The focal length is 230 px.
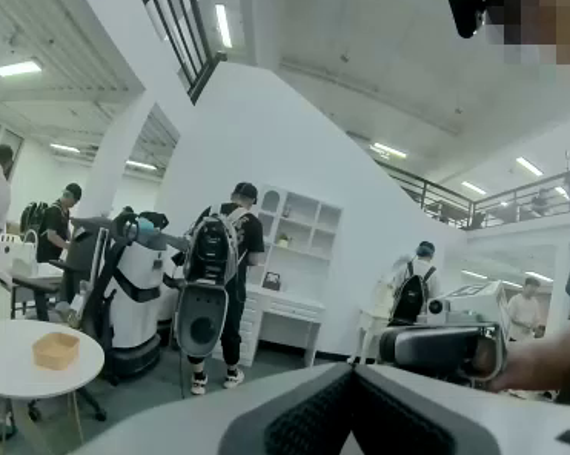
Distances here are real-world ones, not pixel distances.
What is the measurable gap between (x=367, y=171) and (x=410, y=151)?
519.5 cm

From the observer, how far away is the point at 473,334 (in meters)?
0.14

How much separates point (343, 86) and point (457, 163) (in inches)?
158.78

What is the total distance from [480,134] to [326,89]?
4.36 metres

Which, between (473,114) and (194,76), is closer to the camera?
(194,76)

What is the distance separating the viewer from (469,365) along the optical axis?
0.446 ft

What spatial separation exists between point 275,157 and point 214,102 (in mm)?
1247

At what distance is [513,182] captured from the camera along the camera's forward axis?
5.10 meters

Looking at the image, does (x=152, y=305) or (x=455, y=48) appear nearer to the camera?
(x=152, y=305)

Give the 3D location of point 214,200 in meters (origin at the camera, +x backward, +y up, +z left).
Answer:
(-2.910, 0.331, 0.865)

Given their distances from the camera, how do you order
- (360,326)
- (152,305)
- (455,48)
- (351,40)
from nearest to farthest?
1. (152,305)
2. (360,326)
3. (455,48)
4. (351,40)

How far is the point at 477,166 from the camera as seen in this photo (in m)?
5.05

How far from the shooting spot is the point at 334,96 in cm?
598.6

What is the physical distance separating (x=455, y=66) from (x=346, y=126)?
12.664 feet

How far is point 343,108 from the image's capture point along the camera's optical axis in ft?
20.70

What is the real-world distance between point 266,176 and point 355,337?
2.32 m

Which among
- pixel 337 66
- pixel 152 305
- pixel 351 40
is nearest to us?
pixel 152 305

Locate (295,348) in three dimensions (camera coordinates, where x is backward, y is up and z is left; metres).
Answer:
(-2.653, -1.483, -0.079)

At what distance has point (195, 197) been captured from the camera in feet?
9.59

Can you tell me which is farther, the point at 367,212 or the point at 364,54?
the point at 364,54

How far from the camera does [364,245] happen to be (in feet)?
9.17

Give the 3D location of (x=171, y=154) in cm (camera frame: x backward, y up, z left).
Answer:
(-454.3, 143.4, 226.3)

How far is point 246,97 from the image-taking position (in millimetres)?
3166
